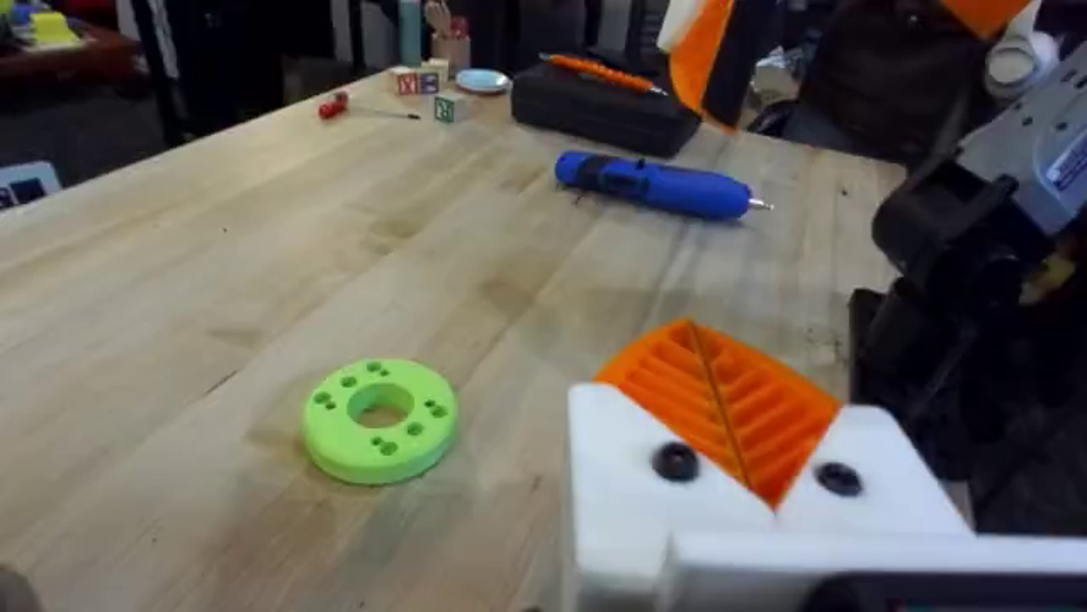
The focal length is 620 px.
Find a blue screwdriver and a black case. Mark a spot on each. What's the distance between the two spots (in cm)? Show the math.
Blue screwdriver: at (654, 184), depth ≈ 64.0 cm
Black case: at (605, 102), depth ≈ 77.1 cm
Offset in the image plane ≈ 13.4 cm
Depth offset = 77.1 − 64.0 = 13.1 cm
Total distance = √(offset in the image plane² + depth offset²) = √(13.4² + 13.1²) = 18.7 cm
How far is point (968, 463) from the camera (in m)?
0.39
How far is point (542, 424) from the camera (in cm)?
39.2
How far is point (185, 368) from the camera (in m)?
0.40
